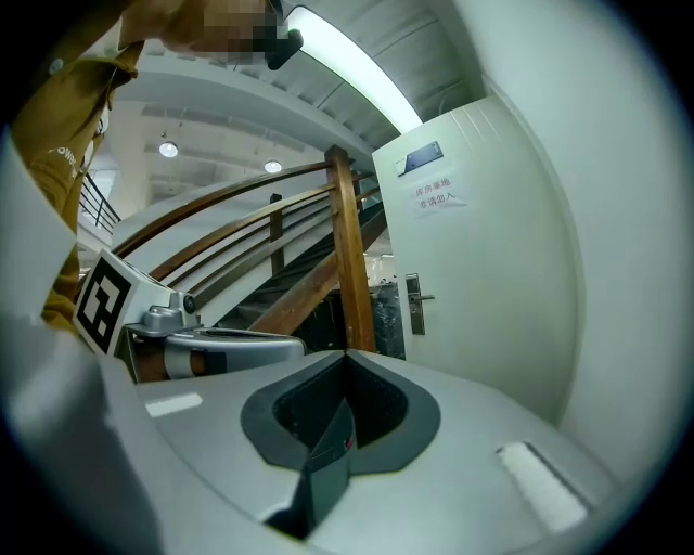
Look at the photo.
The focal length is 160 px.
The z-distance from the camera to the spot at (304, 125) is 95.3 cm.
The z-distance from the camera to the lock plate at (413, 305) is 85.3 cm.
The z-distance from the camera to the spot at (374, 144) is 143.2 cm.
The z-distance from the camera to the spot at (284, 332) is 87.8 cm.
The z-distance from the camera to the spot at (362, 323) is 110.9 cm.
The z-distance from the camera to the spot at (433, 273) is 78.0 cm.
